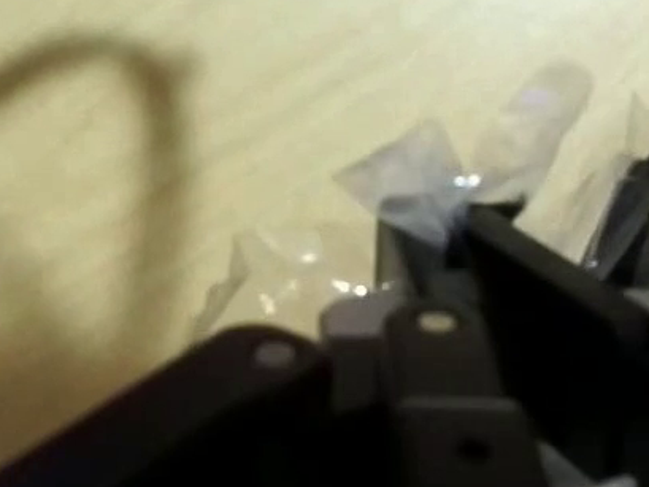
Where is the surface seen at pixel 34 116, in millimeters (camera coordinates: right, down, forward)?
(-92, -40, 364)

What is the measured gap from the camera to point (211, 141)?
0.361 meters

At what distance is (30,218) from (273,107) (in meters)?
0.086

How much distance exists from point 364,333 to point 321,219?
0.224 meters

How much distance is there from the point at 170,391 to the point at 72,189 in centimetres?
26.0

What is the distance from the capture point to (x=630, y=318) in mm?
132

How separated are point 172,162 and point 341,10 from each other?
7.1cm

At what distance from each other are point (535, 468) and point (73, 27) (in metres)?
0.292

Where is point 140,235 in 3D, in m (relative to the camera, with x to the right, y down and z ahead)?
(-0.058, -0.003, 0.366)

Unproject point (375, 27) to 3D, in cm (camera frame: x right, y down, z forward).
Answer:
(1.5, -6.6, 35.4)

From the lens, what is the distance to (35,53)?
1.185ft

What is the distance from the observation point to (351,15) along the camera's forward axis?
0.354 meters

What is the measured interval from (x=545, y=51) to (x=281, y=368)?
0.831 ft

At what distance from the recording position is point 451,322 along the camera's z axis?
0.130m

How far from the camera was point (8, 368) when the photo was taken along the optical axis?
373mm

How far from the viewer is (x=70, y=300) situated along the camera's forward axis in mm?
369

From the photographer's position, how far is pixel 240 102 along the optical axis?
0.359 meters

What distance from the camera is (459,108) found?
355 millimetres
